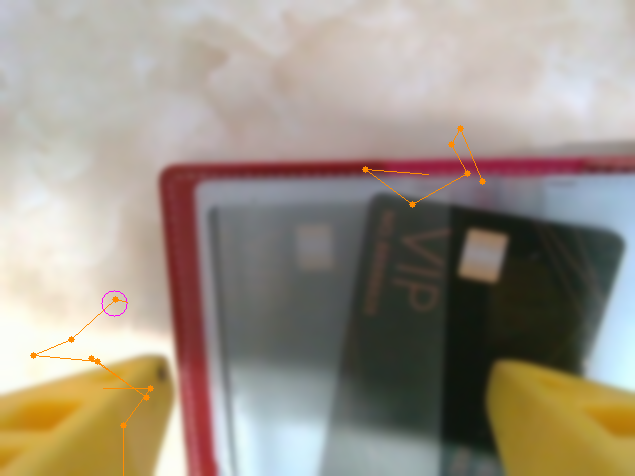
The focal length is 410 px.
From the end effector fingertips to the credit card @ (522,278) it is 48 mm.
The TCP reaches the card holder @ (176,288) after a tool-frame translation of 43 mm to the left, 7 mm up and 26 mm forward.
